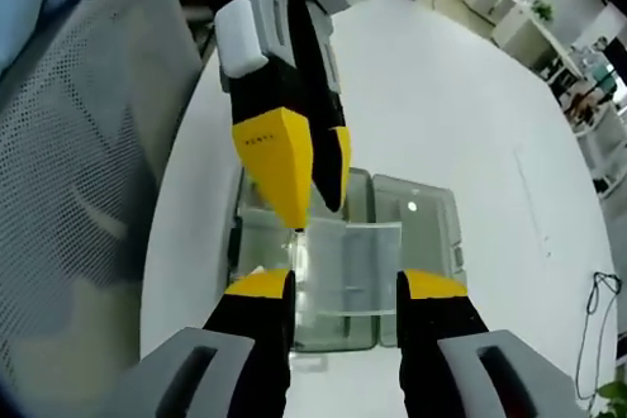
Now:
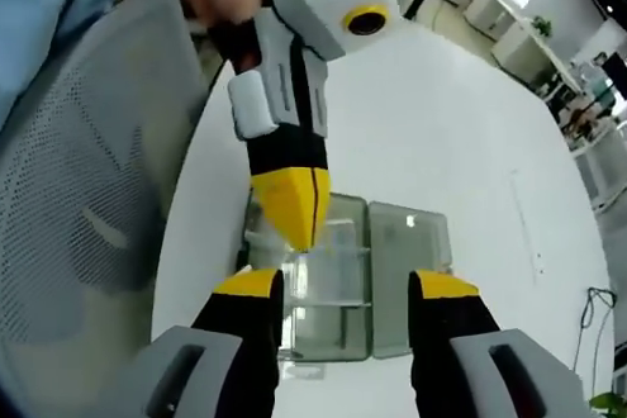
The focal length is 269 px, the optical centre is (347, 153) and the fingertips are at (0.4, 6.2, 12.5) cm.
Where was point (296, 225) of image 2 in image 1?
[293, 187]
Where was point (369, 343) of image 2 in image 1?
[375, 331]
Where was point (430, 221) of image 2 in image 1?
[436, 196]
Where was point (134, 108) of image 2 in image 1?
[124, 84]
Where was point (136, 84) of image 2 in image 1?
[125, 60]
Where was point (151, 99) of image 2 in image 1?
[141, 76]
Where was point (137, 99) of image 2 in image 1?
[126, 76]
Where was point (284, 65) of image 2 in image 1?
[280, 2]
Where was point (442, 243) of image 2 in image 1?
[450, 221]
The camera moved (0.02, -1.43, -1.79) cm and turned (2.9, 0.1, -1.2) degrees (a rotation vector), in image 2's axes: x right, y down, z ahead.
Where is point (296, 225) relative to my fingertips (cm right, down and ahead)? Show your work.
Match in image 1: (293, 187)
Lens distortion: too large to triangulate
Depth by eye ≈ 13.0 cm
Right of the camera = (x - centre x) × depth / focal length = (296 - 347) × 13.0 / 269 = -2.5 cm
Down from the camera = (y - centre y) × depth / focal length = (225 - 153) × 13.0 / 269 = 3.5 cm
Offset = (right, down, depth) - fingertips = (-2.5, 3.5, 13.0) - (0.4, 6.2, 12.5) = (-2.9, -2.7, 0.5) cm
If I closed now, would that point be between the fingertips? no
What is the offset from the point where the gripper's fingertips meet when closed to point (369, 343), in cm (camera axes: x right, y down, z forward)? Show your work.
Match in image 1: (375, 331)
Lens distortion: too large to triangulate
Depth by eye ≈ 19.2 cm
Right of the camera ≈ 1.9 cm
Down from the camera ≈ 16.7 cm
Offset = (right, down, depth) - fingertips = (1.9, 16.7, 19.2) - (0.4, 6.2, 12.5) = (1.5, 10.5, 6.7) cm
If I closed now, would that point be between the fingertips? no
